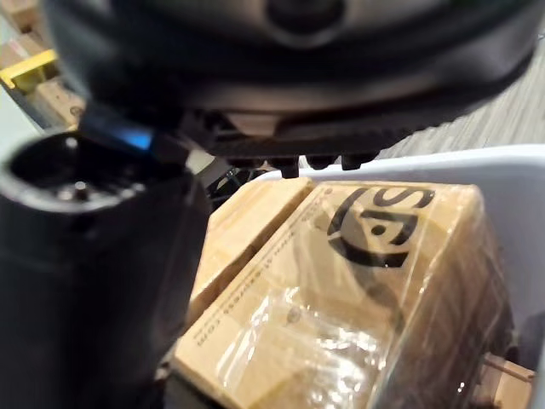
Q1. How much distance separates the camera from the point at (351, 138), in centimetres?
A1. Depth: 6.8 centimetres.

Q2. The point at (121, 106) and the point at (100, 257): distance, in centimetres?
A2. I'd say 3.0 centimetres.

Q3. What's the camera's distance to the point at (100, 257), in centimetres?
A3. About 4.7 centimetres from the camera.

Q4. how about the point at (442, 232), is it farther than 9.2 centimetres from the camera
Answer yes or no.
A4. yes

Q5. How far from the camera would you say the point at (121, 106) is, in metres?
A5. About 0.051 metres.

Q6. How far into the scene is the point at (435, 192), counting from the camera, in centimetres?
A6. Roughly 15.6 centimetres from the viewpoint.

